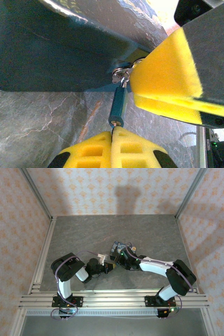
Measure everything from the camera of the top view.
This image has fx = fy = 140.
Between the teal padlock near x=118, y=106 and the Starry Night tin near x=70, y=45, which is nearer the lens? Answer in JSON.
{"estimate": "Starry Night tin"}
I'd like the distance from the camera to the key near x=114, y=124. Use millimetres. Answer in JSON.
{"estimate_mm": 97}
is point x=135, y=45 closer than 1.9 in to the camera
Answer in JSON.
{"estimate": false}
